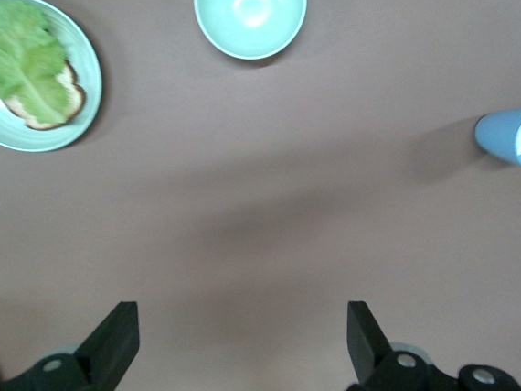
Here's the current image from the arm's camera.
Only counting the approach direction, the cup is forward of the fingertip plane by 27.5 cm.
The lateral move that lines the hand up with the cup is 31.6 cm to the right.
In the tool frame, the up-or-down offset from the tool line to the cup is 8.8 cm up.
